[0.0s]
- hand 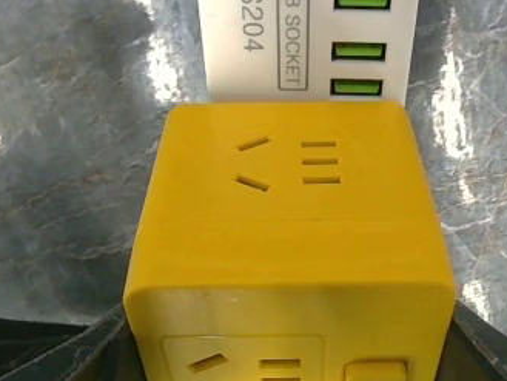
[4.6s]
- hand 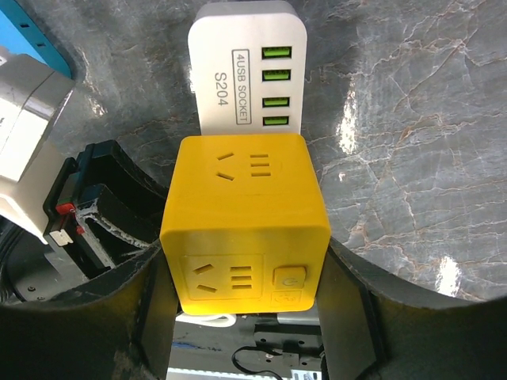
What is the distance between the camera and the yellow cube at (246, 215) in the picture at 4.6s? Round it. 11 cm.
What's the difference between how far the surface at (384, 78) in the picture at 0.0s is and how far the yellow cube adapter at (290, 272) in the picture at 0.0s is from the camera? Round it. 4 cm.
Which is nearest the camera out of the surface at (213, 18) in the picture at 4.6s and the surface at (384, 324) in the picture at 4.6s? The surface at (384, 324) in the picture at 4.6s.
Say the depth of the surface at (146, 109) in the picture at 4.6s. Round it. 21 cm.
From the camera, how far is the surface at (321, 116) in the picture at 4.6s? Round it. 20 cm.
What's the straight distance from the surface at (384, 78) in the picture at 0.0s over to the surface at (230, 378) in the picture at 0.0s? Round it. 8 cm.
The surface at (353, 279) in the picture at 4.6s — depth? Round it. 9 cm.
